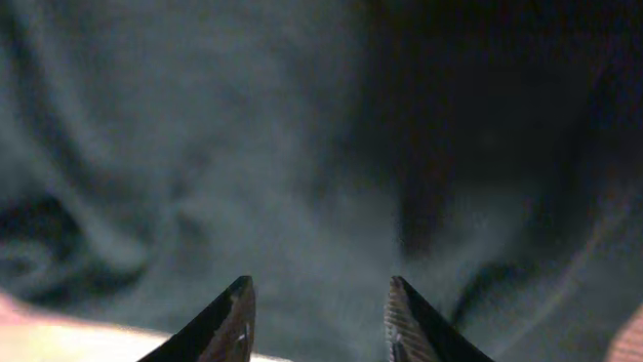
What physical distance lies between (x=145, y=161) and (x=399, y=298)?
122mm

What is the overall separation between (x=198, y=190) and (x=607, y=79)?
0.152 metres

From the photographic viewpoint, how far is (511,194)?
0.387 ft

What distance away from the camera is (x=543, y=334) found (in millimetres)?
132

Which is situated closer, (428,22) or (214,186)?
(428,22)

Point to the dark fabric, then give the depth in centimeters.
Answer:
[303,152], 12.9 centimeters

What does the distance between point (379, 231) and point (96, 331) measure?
169mm

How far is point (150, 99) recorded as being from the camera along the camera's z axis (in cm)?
13.5

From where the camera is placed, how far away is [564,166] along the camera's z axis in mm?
111

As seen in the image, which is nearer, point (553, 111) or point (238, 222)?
point (553, 111)

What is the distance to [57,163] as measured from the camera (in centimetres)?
15.0

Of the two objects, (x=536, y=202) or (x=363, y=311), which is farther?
(x=363, y=311)

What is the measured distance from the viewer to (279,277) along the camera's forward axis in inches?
5.85

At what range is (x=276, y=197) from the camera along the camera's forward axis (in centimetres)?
13.7

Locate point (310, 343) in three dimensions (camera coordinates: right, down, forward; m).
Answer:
(-0.005, 0.077, 0.157)

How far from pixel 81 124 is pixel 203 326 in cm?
12.8

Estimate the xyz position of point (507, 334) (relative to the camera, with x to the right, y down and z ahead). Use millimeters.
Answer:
(75, 62, 133)

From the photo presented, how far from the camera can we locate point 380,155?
0.123m
